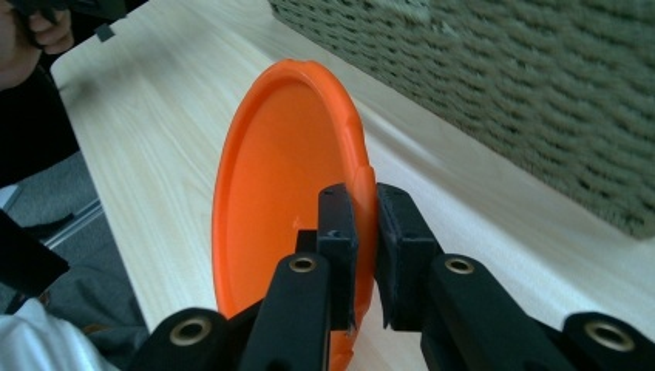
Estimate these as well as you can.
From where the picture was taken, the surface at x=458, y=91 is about 21.3 centimeters away.
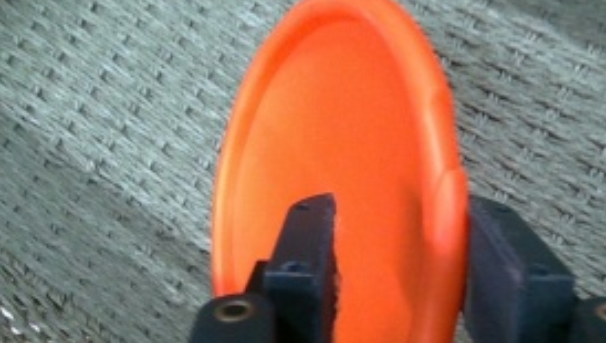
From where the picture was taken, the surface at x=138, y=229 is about 23.6 centimeters away.
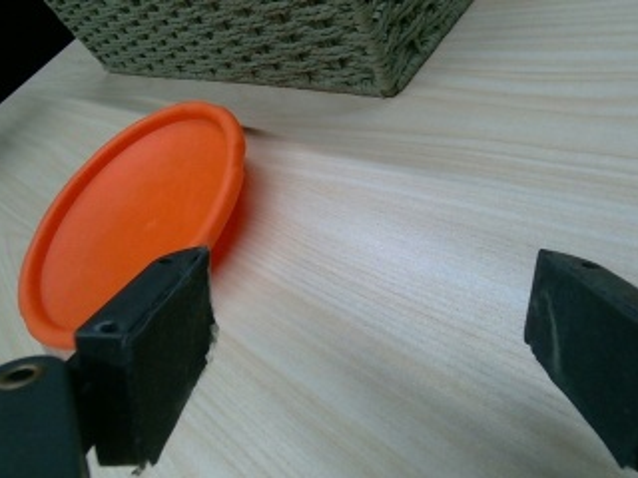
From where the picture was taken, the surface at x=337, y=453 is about 13.2 centimeters away.
